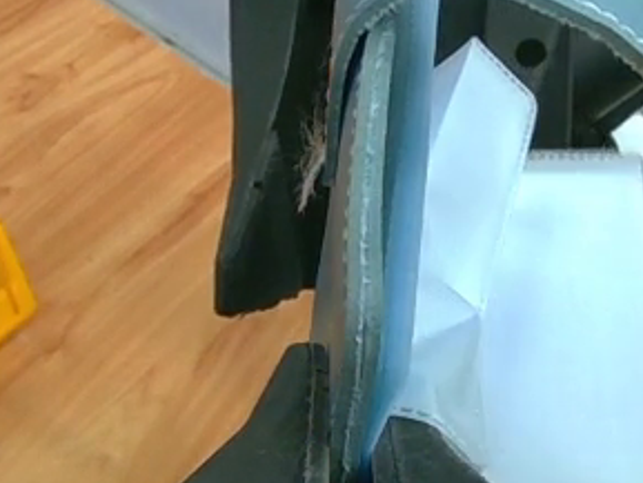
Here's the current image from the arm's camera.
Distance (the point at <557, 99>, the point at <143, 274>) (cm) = 54.1
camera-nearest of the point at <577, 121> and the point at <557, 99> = point at <557, 99>
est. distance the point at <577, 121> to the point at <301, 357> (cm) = 23.6
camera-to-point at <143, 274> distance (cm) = 74.9
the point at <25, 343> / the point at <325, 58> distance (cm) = 47.7
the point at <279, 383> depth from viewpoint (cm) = 12.5
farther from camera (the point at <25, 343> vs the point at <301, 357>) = point at <25, 343>
